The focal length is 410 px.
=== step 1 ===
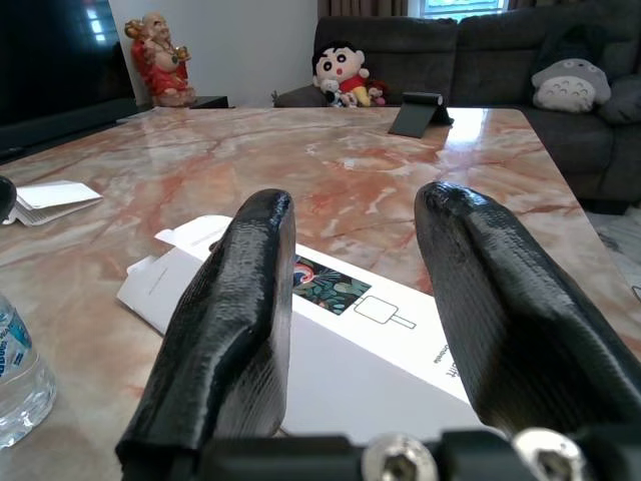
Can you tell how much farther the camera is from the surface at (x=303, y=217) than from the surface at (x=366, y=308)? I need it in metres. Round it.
Approx. 0.19 metres.
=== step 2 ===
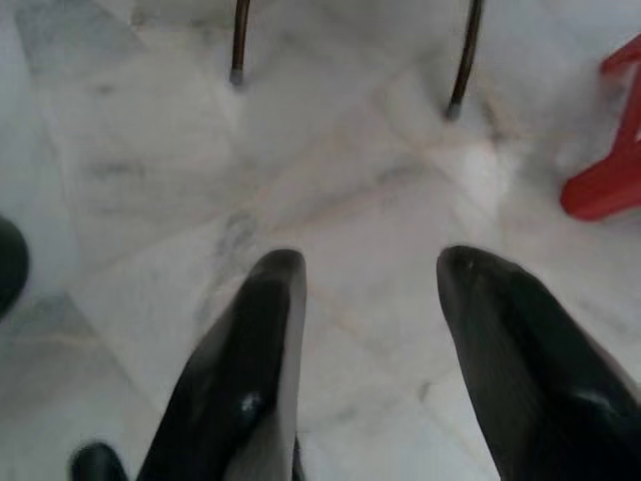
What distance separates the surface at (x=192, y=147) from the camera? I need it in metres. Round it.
Approx. 0.79 metres.
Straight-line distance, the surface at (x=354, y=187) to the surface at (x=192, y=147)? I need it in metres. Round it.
Approx. 0.32 metres.
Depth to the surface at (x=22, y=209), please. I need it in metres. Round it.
Approx. 0.76 metres.
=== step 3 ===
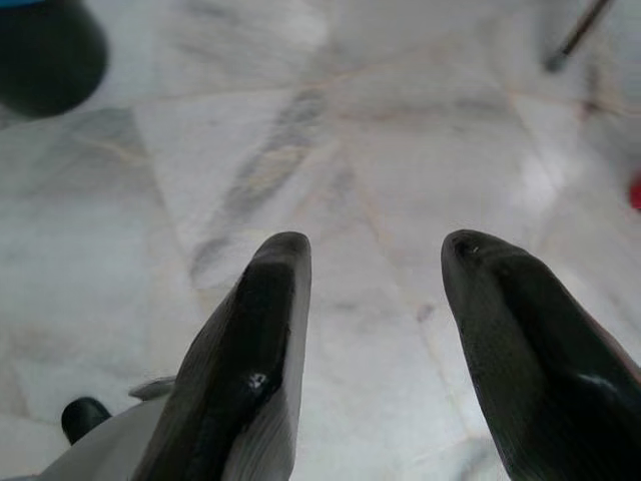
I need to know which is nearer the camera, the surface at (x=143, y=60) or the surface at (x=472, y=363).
The surface at (x=472, y=363).
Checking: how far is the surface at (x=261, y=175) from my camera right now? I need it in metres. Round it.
Approx. 0.71 metres.
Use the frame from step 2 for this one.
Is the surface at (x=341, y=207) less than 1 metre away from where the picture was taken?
Yes.
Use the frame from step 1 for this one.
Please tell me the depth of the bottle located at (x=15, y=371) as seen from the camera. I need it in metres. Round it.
Approx. 0.21 metres.
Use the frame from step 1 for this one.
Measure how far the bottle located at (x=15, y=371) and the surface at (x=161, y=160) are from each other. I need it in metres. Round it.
Approx. 0.50 metres.
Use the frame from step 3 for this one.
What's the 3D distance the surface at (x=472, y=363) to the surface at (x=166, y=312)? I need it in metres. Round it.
Approx. 0.66 metres.
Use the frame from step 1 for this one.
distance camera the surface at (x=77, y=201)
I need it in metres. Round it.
Approx. 0.50 metres.
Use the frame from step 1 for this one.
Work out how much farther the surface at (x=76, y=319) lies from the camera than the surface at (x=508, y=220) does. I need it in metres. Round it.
Approx. 0.24 metres.
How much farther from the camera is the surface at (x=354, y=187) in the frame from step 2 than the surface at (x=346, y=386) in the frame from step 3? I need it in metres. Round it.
0.12 metres.
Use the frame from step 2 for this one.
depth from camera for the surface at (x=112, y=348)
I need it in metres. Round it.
Approx. 0.69 metres.
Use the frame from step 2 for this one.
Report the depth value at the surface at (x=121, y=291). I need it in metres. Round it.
Approx. 0.71 metres.
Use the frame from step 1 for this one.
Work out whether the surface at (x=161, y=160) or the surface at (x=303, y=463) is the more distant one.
The surface at (x=161, y=160).
